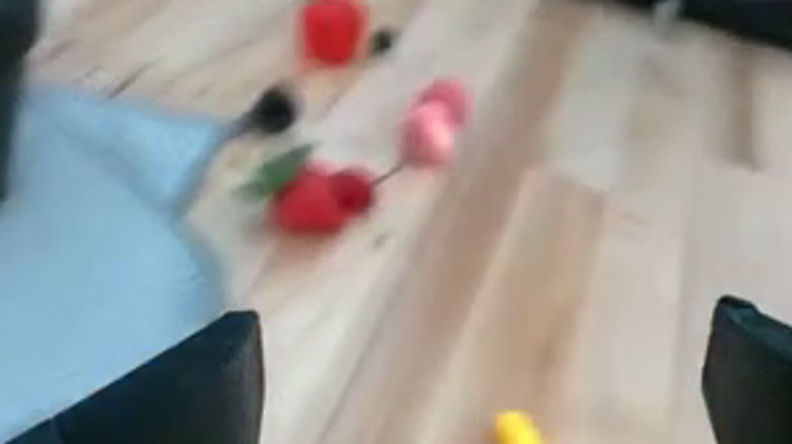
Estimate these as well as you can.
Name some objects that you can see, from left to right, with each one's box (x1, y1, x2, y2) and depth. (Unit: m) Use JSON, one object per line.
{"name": "red strawberry", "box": [268, 167, 351, 234], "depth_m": 0.373}
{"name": "red strawberry", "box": [330, 167, 375, 215], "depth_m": 0.399}
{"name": "pink toy fruit", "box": [401, 104, 457, 167], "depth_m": 0.441}

